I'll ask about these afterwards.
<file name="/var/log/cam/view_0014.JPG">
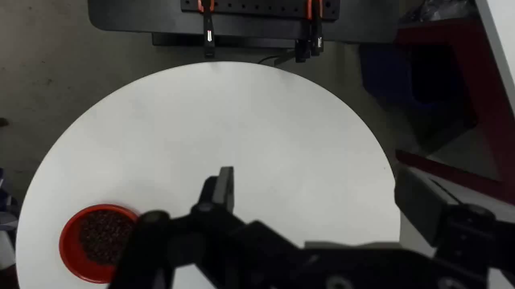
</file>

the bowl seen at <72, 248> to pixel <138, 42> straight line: 0.977 metres.
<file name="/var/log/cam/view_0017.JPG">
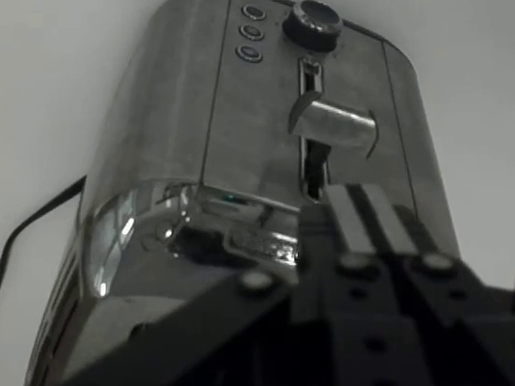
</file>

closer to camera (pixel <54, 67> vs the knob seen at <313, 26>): The knob seen at <313, 26>.
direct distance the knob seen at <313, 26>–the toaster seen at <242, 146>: 0.090 metres.
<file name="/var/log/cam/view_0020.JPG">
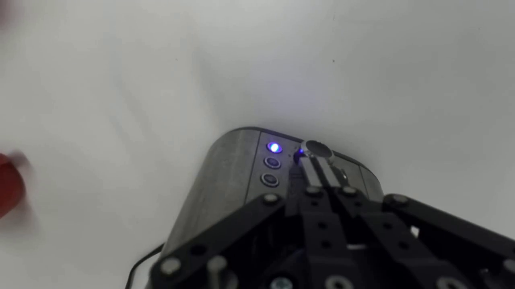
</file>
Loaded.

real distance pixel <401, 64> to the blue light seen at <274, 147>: 0.113 metres.
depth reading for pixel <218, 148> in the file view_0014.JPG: 0.662 metres.
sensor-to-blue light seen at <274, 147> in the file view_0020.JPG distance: 0.215 metres.
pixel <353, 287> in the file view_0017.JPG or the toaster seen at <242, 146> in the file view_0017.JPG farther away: The toaster seen at <242, 146> in the file view_0017.JPG.
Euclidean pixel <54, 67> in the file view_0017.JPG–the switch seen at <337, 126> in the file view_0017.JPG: 0.202 metres.
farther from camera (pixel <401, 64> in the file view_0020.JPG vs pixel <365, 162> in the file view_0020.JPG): Pixel <365, 162> in the file view_0020.JPG.
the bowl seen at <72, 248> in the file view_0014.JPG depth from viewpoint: 0.628 metres.
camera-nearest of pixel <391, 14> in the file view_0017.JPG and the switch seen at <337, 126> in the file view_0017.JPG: The switch seen at <337, 126> in the file view_0017.JPG.
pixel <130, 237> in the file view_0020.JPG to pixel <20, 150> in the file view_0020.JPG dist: 0.139 metres.
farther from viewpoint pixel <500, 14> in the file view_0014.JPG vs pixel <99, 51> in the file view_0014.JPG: Pixel <99, 51> in the file view_0014.JPG.
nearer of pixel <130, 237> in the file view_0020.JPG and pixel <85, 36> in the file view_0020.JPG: Pixel <85, 36> in the file view_0020.JPG.
